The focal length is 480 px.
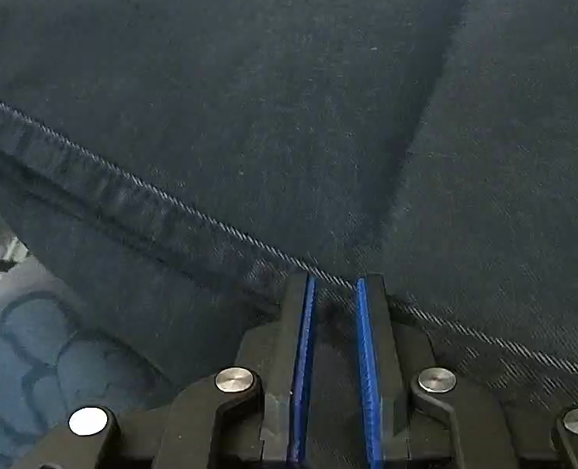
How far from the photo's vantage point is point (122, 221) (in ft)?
0.497

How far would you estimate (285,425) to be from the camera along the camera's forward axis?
0.263 ft

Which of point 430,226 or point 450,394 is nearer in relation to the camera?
point 450,394

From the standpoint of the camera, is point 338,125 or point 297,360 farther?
point 338,125

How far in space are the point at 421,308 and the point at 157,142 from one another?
9.7 cm

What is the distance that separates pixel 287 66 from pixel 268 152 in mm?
32

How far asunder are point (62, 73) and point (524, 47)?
167mm

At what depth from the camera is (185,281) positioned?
146mm

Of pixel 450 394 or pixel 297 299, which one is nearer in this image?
pixel 450 394

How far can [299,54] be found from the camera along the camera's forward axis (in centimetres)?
15.7

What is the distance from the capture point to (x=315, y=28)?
15.9 cm

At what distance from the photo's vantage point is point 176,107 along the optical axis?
0.160 m

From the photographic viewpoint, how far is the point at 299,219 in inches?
5.65

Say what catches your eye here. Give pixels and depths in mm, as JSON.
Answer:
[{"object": "pants", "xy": [498, 47], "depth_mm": 142}]

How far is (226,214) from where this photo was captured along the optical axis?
146 millimetres

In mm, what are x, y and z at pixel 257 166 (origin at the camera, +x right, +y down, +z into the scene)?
(-10, -21, 150)

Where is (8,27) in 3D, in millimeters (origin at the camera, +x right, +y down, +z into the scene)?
(-123, -83, 173)
